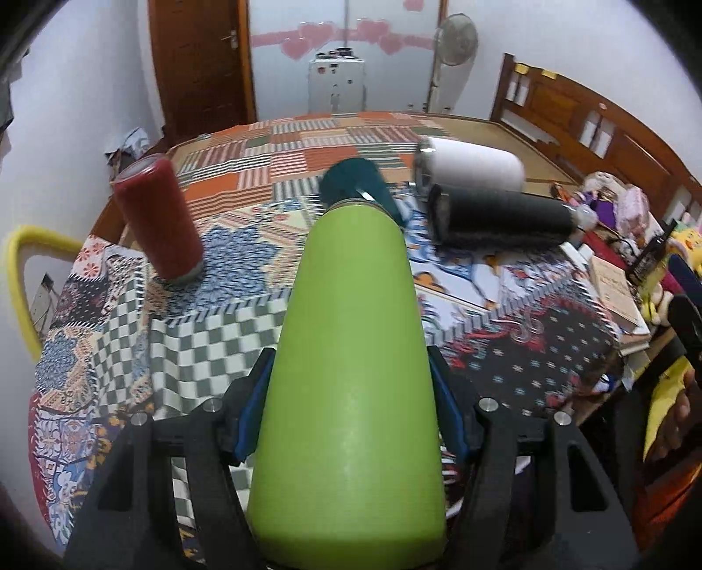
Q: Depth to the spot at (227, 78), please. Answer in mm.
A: 1735 millimetres
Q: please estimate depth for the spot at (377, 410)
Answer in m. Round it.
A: 0.07 metres
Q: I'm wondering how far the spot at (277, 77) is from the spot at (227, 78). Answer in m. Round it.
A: 0.74 metres
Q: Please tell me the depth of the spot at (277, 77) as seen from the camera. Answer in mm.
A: 1499 millimetres
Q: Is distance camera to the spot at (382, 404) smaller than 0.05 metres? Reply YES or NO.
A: NO
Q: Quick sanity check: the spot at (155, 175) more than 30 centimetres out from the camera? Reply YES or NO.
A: NO
